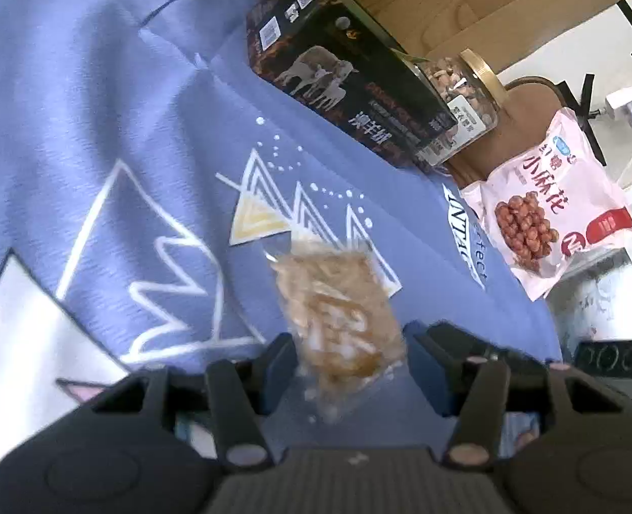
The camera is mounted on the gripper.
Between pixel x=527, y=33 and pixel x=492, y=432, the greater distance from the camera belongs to pixel x=527, y=33.
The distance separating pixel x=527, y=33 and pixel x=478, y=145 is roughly nineteen centimetres.
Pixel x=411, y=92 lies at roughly thirty centimetres from the camera.
